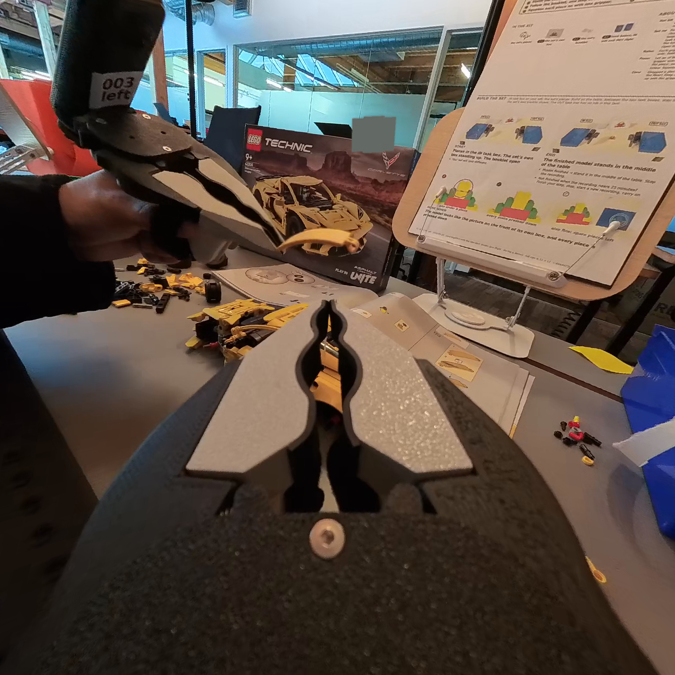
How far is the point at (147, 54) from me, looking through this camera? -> Roughly 20.1 centimeters
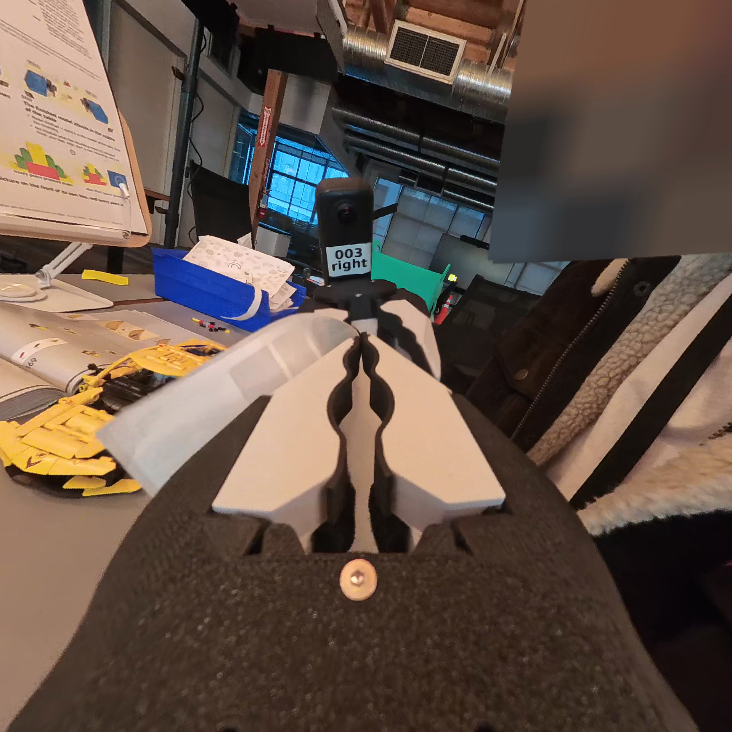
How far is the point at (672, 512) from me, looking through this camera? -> Roughly 14.2 centimeters
